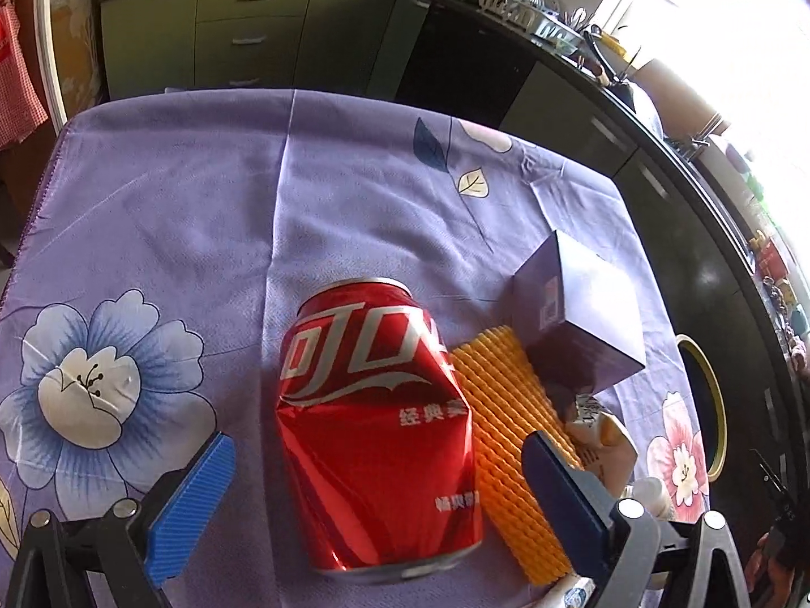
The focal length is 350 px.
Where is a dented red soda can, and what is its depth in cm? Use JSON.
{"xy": [372, 408], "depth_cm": 12.2}
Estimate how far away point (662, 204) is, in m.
0.56
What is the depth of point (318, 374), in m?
0.13
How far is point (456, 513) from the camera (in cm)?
10.2
